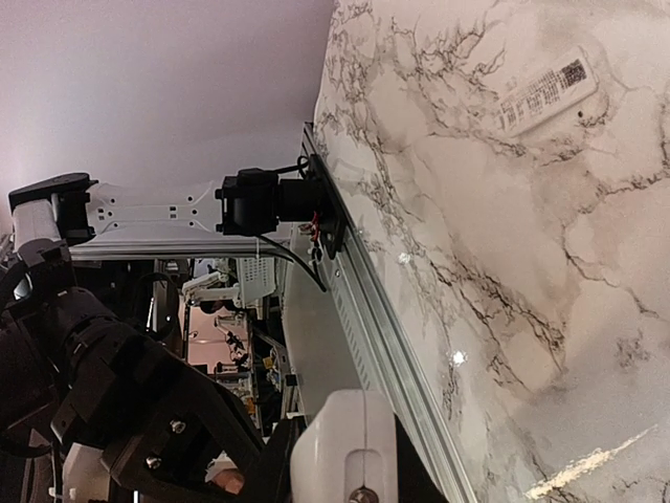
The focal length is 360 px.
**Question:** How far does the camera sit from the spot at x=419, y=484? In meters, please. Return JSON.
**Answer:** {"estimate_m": 0.063}

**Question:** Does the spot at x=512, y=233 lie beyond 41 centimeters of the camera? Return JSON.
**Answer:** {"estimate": false}

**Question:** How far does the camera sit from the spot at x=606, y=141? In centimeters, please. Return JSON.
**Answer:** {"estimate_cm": 11.1}

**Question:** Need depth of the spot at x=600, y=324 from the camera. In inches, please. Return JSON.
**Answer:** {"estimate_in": 4.6}

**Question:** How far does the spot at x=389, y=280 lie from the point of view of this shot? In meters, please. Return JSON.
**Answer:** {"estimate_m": 0.321}

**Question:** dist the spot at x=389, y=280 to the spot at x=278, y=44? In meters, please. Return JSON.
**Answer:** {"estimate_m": 0.461}

